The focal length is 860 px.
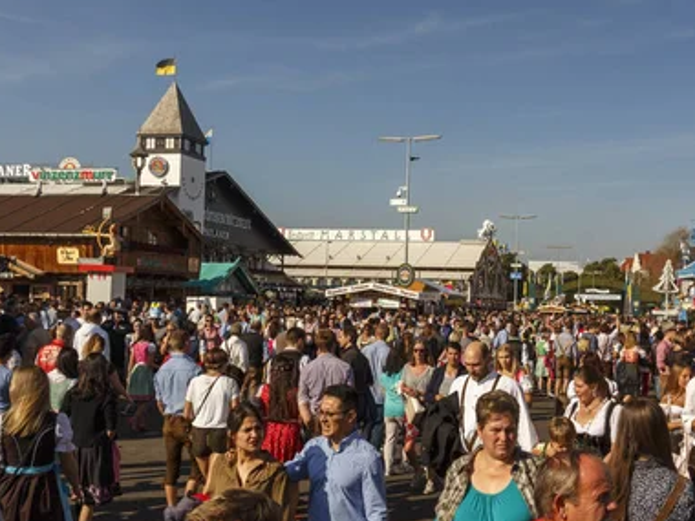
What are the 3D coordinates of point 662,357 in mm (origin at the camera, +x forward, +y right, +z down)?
(15006, 5651, 1739)

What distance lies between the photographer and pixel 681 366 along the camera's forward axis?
289 inches

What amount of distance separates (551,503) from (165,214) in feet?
121

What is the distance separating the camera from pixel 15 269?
71.2 feet

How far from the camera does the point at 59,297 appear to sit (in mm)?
34687

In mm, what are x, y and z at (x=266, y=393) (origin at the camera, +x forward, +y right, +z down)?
(8469, -785, 1301)

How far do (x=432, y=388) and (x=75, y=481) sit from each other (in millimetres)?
4183

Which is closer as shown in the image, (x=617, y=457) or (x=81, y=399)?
(x=617, y=457)

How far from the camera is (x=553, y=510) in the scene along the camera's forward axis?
2.76 meters

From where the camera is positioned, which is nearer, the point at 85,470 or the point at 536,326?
the point at 85,470

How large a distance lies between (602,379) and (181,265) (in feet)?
113

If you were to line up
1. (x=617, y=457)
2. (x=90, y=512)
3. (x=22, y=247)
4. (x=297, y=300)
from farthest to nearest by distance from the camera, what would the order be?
(x=297, y=300) → (x=22, y=247) → (x=90, y=512) → (x=617, y=457)

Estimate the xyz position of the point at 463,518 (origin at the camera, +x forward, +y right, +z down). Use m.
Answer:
(3.79, 0.52, 1.15)

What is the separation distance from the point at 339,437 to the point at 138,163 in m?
49.5

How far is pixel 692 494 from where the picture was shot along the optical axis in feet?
12.1

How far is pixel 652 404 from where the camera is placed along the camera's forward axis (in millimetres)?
3994

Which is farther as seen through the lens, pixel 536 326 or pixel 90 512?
pixel 536 326

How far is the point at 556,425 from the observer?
184 inches

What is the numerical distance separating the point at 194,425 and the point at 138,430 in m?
6.56

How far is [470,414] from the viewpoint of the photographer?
654cm

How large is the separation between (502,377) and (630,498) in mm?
3030

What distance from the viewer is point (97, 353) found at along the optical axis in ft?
26.5

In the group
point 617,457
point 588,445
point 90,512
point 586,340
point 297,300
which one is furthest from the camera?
point 297,300
